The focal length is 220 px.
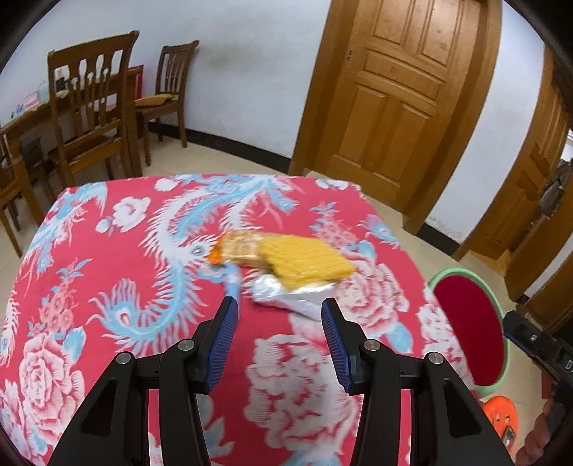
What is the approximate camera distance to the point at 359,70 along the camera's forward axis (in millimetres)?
1015

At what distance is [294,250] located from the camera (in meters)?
0.20

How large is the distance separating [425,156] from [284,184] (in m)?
1.34

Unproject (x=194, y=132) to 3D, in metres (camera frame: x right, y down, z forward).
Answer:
(-0.733, -0.955, 1.589)

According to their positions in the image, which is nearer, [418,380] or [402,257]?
[418,380]

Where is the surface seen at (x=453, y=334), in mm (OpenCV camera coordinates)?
(223, 116, 204)

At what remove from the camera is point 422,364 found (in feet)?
0.21

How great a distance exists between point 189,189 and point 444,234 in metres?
1.53

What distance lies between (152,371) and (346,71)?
1.60 metres

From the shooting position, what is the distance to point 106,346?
132 mm

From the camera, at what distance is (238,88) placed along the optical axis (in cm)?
122.9

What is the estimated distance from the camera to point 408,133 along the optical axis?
1131mm

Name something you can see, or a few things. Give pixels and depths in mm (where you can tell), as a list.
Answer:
- yellow foam net (304, 264)
- crumpled clear wrapper (290, 296)
- biscuit packet (240, 247): 219 mm

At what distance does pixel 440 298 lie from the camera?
1.155 ft

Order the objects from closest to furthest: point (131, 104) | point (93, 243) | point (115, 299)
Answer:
point (115, 299) → point (93, 243) → point (131, 104)

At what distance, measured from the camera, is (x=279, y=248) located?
19.7 cm

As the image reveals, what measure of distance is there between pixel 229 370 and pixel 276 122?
1.47 metres
